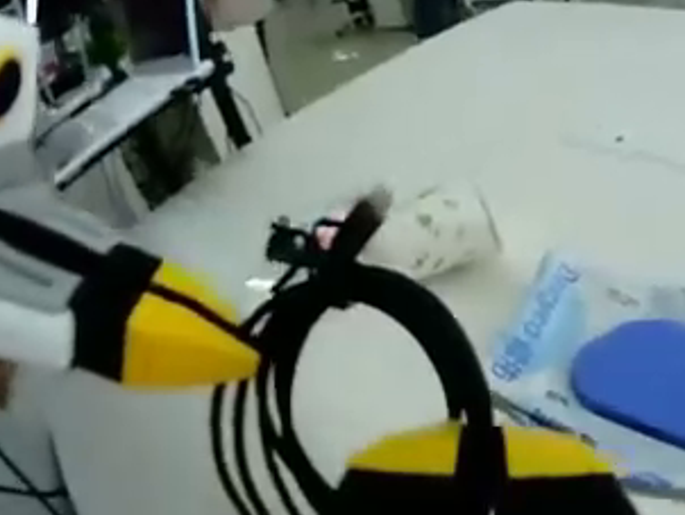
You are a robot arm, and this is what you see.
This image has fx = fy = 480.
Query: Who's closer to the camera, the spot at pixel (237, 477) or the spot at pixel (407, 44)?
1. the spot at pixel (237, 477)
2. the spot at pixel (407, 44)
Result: 1
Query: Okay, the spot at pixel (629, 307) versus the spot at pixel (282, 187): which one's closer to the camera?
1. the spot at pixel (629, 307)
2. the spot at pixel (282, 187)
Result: 1
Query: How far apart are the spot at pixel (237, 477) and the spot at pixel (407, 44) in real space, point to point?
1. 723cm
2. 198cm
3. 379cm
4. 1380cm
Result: 3
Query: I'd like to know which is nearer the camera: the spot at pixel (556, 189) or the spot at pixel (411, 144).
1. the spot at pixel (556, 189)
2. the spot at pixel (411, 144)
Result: 1
